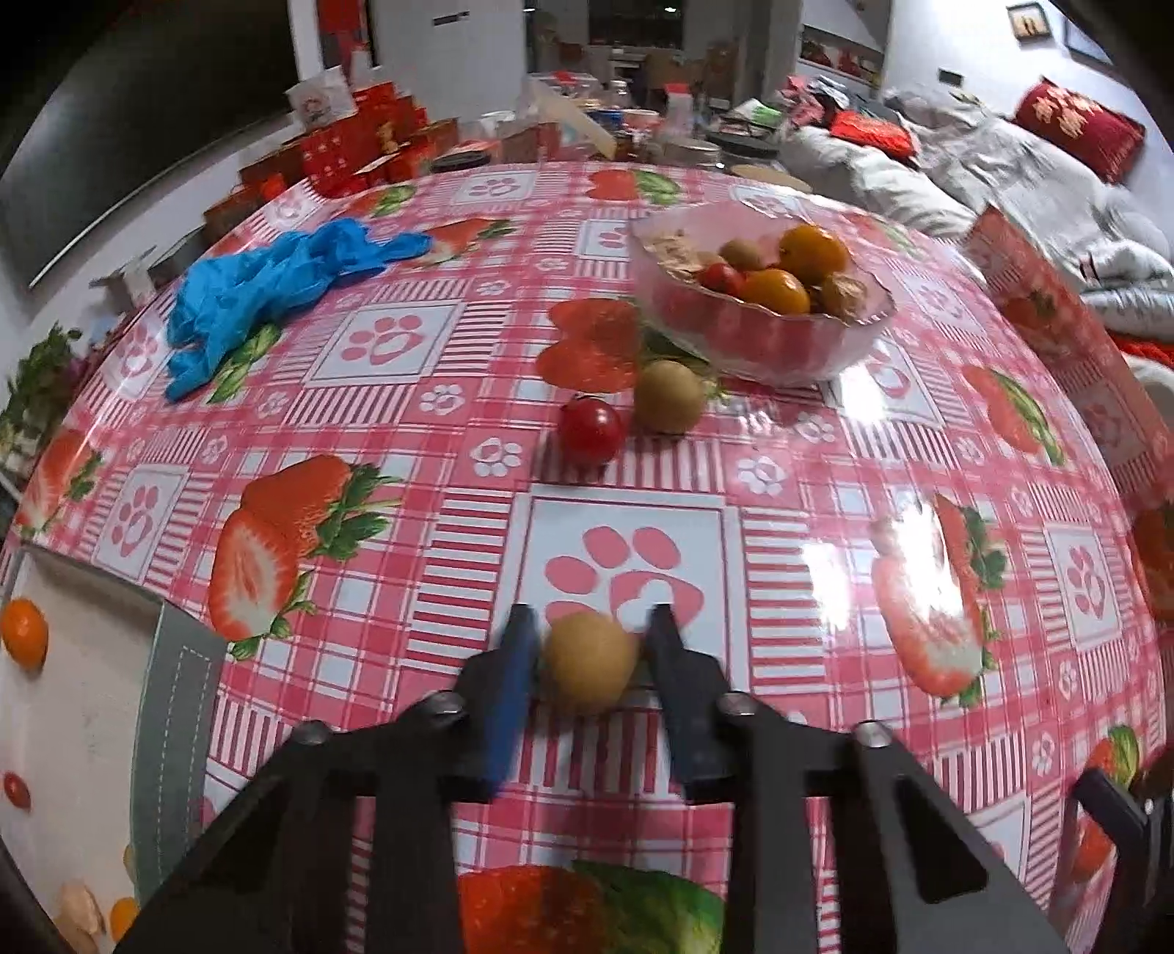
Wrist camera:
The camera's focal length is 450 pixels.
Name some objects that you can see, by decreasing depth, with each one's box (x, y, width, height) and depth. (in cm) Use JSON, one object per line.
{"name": "red box", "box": [409, 118, 50, 38], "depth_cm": 180.9}
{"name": "red box", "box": [386, 144, 48, 39], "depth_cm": 156.2}
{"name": "red cherry tomato", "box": [698, 262, 47, 35], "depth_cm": 17.1}
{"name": "small orange fruit", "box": [742, 269, 69, 46], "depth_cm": 16.7}
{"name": "pink glass bowl", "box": [629, 200, 266, 187], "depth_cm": 15.3}
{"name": "red cherry tomato", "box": [557, 397, 67, 70], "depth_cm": 14.7}

